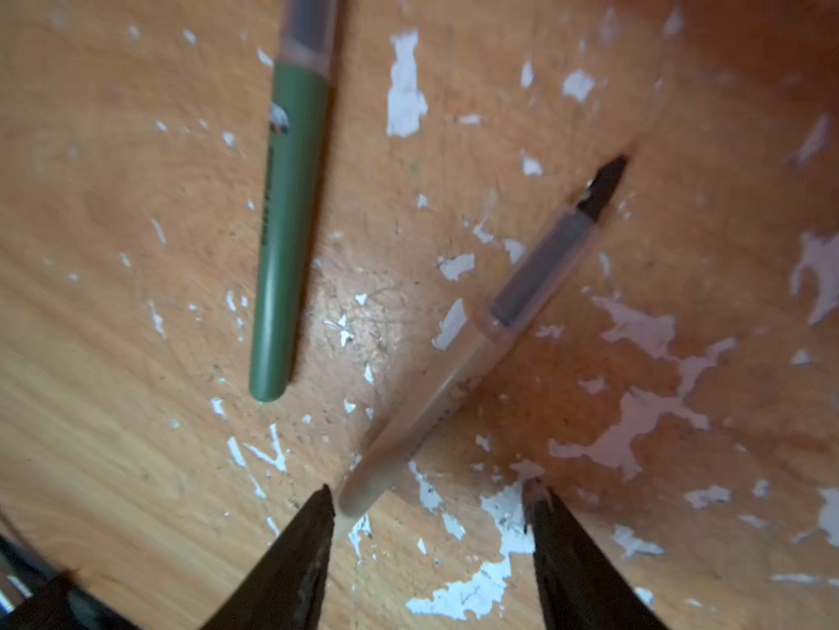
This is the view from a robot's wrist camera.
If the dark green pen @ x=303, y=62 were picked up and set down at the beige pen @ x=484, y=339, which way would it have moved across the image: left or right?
right
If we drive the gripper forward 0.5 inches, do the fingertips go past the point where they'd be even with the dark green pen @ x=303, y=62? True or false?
false
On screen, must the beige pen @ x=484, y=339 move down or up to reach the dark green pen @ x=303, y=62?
up
